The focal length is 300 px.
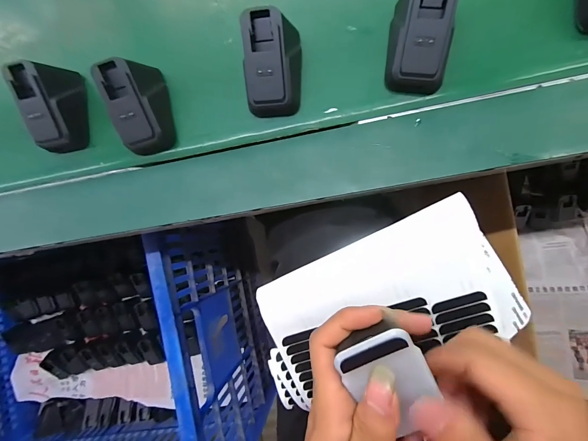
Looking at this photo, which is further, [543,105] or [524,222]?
[524,222]

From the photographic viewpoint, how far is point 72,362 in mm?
636

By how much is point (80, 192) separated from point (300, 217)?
23.4 cm

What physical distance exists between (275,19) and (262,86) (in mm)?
43

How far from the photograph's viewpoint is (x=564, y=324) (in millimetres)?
572

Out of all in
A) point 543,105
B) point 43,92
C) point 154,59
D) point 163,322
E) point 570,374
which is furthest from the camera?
point 154,59

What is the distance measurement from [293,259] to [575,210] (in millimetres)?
660

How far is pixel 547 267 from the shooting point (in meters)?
0.58

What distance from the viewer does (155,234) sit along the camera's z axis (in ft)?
1.16

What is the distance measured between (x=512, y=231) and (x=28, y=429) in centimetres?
118.0

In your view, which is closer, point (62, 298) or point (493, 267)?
point (493, 267)

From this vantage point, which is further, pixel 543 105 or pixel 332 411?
pixel 543 105

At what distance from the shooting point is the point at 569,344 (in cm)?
57.2

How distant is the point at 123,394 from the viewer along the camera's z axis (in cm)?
65.7

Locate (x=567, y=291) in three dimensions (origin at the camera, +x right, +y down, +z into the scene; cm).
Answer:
(53.5, 14.0, 56.4)

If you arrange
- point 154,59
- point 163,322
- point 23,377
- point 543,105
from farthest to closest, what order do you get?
point 154,59 → point 23,377 → point 163,322 → point 543,105

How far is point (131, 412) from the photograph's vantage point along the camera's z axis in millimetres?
670

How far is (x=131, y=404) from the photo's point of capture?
0.67m

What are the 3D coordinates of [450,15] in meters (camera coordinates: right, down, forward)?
(0.102, -0.133, 0.192)

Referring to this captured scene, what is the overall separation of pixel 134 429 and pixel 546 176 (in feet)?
3.37

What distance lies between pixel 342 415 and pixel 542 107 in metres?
0.25

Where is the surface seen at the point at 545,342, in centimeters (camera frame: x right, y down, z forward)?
(51.1, 24.8, 58.5)

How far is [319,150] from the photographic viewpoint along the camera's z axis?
8.96 inches
